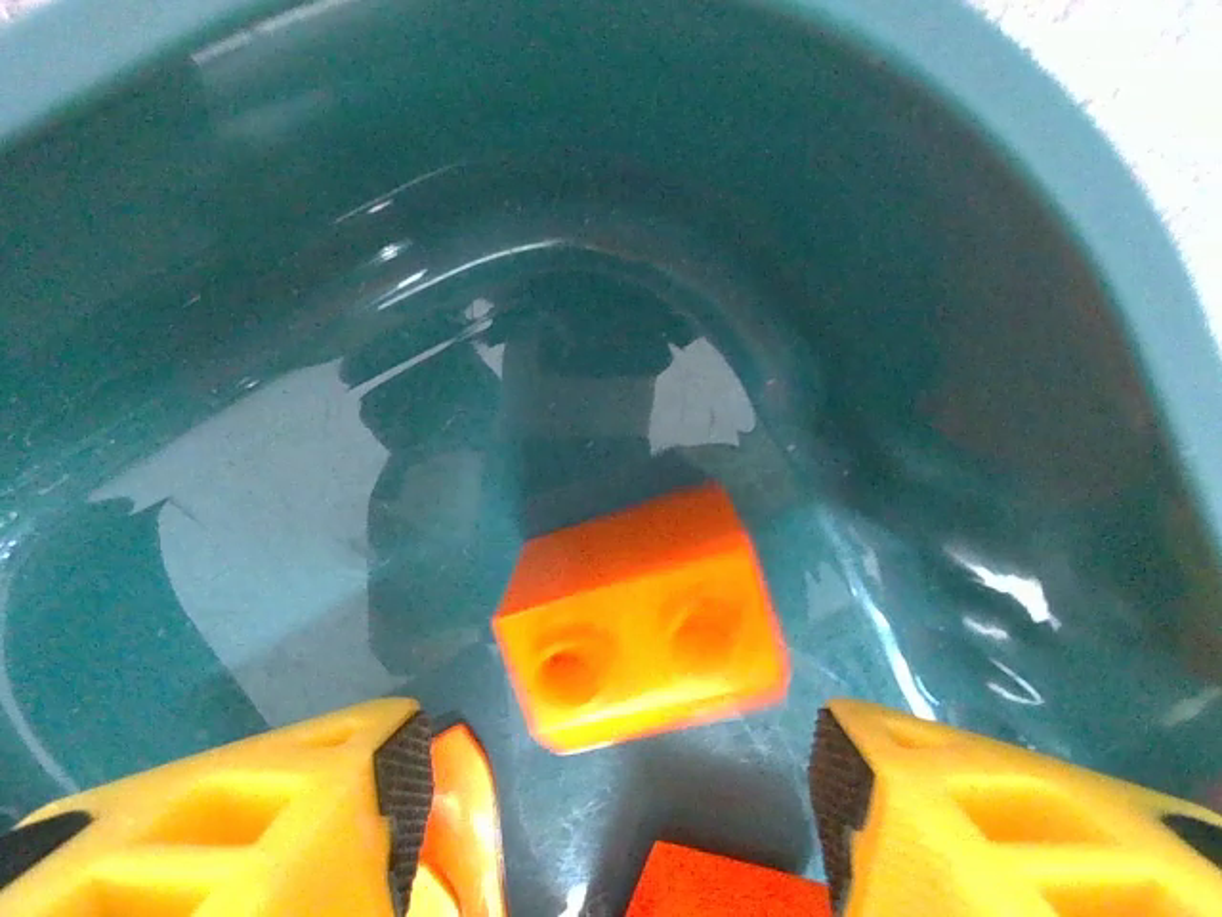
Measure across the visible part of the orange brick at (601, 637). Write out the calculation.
True size ≈ 3.2 cm
Endpoints: (508, 668), (764, 584)
Size in pixels = √((764 - 508)² + (668 - 584)²) = 269 px
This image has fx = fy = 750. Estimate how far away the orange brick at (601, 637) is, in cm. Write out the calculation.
Depth = focal length · true size / size in pixels = 750 · 3.2 / 269 = 8.9 cm
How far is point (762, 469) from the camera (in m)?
0.115
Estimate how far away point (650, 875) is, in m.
0.126
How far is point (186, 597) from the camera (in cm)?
11.6
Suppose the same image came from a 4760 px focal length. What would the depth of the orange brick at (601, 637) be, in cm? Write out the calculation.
Depth = focal length · true size / size in pixels = 4760 · 3.2 / 269 = 56.6 cm
